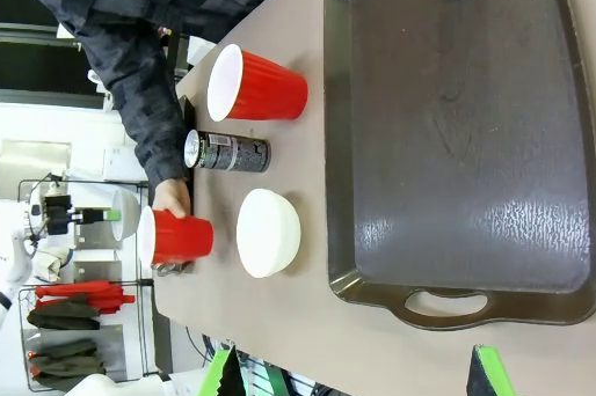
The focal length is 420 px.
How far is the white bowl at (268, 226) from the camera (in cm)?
51.3
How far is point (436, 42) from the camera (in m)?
0.362
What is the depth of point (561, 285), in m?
0.284
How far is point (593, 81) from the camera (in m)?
0.257
